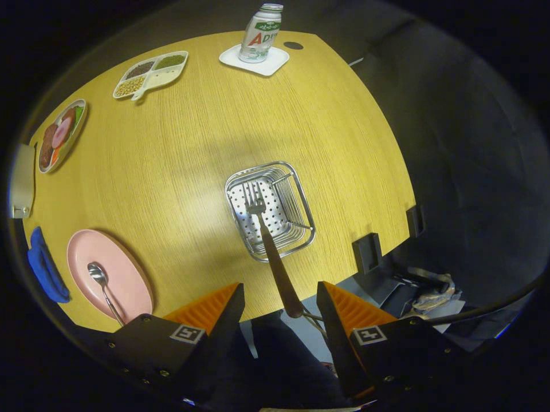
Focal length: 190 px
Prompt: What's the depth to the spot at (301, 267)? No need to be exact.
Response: 30 cm.

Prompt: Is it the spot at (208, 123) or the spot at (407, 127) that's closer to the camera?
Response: The spot at (208, 123).

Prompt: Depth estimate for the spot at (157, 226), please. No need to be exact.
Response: 25 cm.

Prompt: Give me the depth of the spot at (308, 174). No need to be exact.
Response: 31 cm.

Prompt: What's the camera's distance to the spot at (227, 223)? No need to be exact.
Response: 27 cm.

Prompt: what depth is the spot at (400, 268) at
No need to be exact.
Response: 116 cm.

